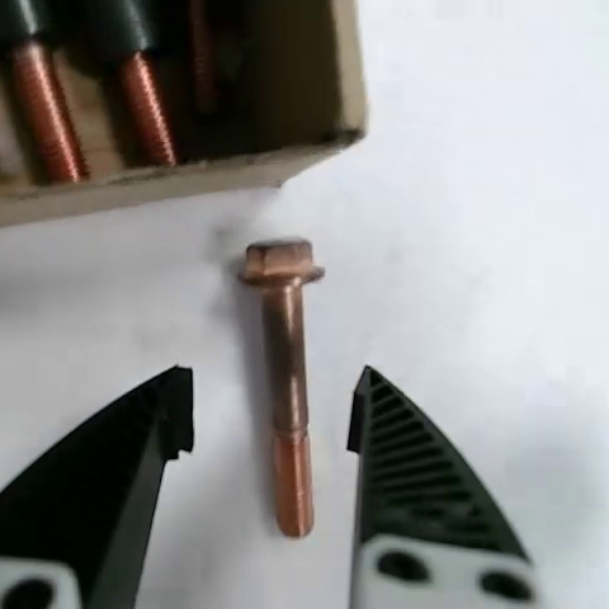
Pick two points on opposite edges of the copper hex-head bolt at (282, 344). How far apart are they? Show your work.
Physical span ≈ 7.7 cm
Edge pixels: (282, 241), (282, 532)
Apparent span = 532 - 241 = 291 px
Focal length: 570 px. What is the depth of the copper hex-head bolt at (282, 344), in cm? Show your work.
Distance from the camera = focal length · physical span / apparent span = 570 · 7.7 / 291 = 15.1 cm
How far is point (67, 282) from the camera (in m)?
0.148
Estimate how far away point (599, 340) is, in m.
0.163
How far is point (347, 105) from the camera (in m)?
0.092
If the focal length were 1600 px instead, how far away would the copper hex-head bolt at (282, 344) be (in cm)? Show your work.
Distance from the camera = focal length · physical span / apparent span = 1600 · 7.7 / 291 = 42.3 cm
